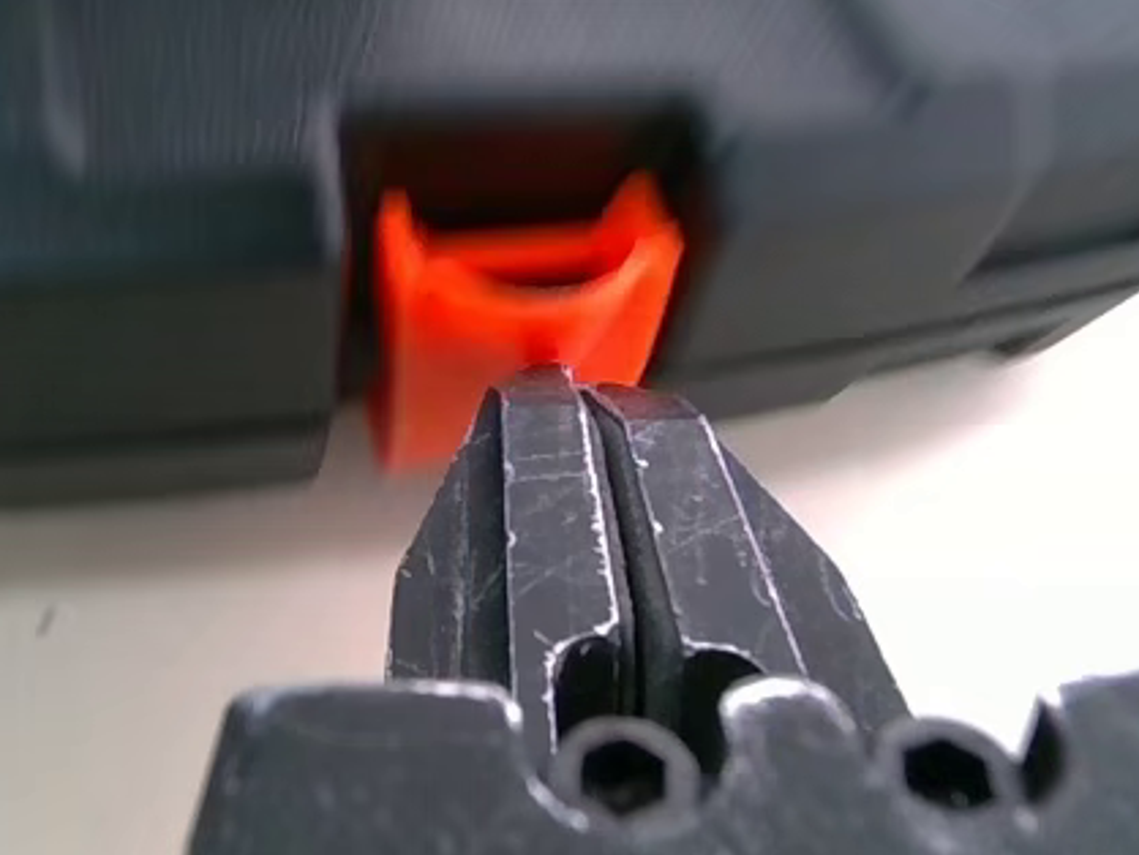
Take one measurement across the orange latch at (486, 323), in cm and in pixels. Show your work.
Real size ≈ 2.9 cm
Edges: (383, 332), (666, 310)
Apparent size = √((666 - 383)² + (332 - 310)²) = 284 px
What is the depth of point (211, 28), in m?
0.099
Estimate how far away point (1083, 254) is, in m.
0.138
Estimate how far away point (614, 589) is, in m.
0.066
